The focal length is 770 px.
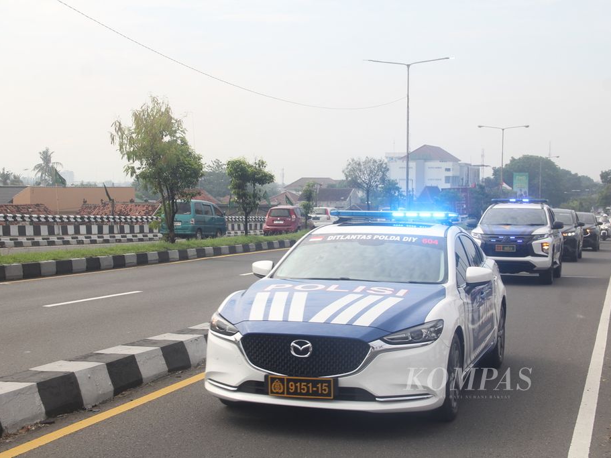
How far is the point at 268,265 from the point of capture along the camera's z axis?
21.8ft

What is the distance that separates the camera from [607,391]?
6.61m

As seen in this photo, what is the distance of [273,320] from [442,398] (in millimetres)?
1232

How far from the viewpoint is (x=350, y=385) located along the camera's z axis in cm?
482

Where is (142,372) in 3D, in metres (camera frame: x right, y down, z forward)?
(-1.38, 1.22, 6.49)

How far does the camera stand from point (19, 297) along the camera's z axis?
1264 cm

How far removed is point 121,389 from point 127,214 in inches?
2051

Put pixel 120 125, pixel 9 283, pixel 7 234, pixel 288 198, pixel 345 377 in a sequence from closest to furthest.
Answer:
pixel 345 377 → pixel 9 283 → pixel 120 125 → pixel 7 234 → pixel 288 198

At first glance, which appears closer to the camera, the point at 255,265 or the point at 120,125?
the point at 255,265

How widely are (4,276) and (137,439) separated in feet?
39.4

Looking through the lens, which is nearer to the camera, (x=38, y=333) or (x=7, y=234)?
(x=38, y=333)

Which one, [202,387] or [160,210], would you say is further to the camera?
[160,210]

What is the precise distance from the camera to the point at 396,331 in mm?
4935

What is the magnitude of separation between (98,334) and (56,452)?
441cm

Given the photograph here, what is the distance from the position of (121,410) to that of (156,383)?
881mm

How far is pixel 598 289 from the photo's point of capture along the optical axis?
15.5 metres

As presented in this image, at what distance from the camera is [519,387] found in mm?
6670

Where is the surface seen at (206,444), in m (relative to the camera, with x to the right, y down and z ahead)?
(-0.62, 1.36, 4.82)

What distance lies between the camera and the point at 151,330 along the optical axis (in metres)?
9.22

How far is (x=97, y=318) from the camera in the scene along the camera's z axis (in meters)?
10.3

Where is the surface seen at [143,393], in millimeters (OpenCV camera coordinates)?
(-1310, 1337, 6195)

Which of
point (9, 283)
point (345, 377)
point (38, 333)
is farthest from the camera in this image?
point (9, 283)

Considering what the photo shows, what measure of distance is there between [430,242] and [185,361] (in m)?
2.54
